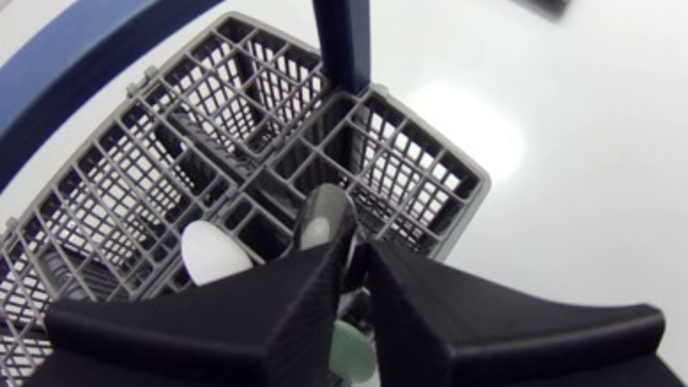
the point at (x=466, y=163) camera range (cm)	15.1
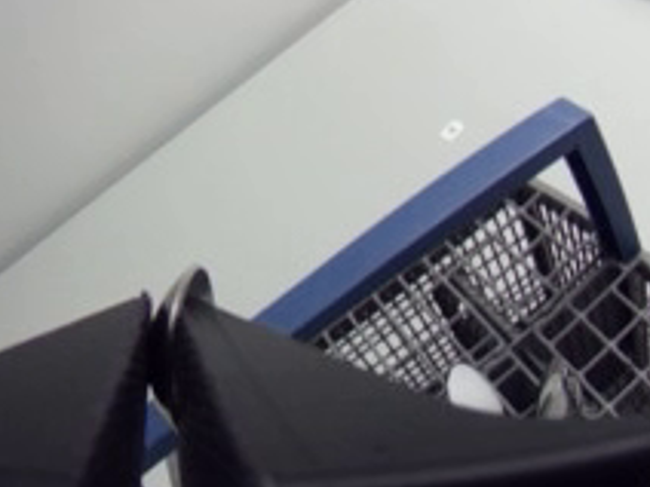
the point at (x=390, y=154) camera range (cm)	56.1
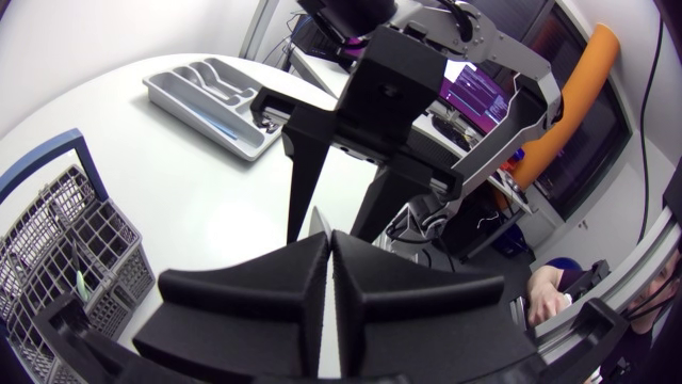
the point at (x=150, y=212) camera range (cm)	29.7
